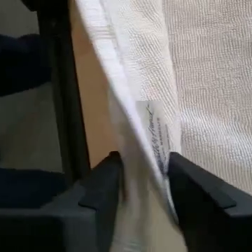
which direction should the robot hand go, and how much, to face the towel at pixel (241, 91) straight on
[cm]

Right: 6 cm / up: 3 cm

How much more forward travel do the fingers need to be level with the towel at pixel (241, 91)? [cm]

5 cm

